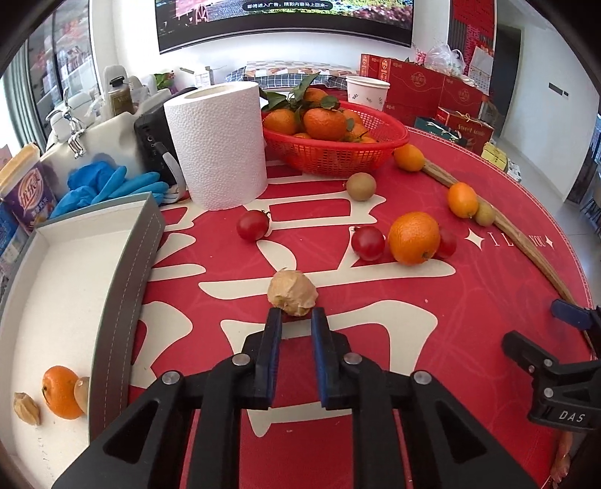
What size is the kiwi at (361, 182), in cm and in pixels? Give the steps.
True span ~ 2.4 cm
Opposite edges: (361, 172), (361, 201)
Span in pixels = 201 - 172 = 29 px
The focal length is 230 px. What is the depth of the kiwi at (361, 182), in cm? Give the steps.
Distance from the camera = focal length * true span / span in pixels = 230 * 2.4 / 29 = 19.0 cm
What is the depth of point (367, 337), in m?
0.121
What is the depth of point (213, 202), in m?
0.184
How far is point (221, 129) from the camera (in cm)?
13.8
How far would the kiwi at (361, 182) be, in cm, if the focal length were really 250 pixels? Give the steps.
Distance from the camera = focal length * true span / span in pixels = 250 * 2.4 / 29 = 20.7 cm
